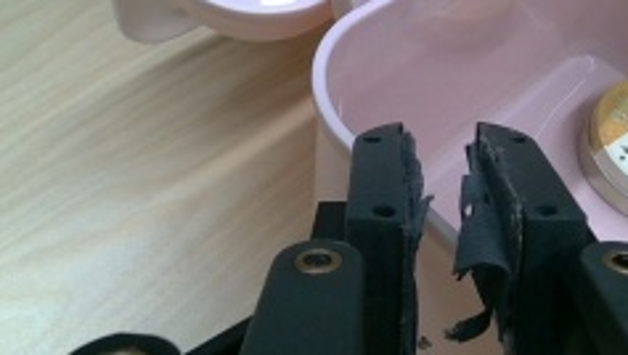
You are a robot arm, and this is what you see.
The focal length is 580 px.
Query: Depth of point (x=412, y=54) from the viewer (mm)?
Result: 162 mm
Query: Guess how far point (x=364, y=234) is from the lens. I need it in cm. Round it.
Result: 8 cm
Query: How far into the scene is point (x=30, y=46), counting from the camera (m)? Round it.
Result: 0.29 m
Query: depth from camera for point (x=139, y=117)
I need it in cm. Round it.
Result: 27 cm
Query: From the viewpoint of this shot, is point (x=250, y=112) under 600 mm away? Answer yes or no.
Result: Yes
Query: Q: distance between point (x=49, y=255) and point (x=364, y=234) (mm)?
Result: 192 mm
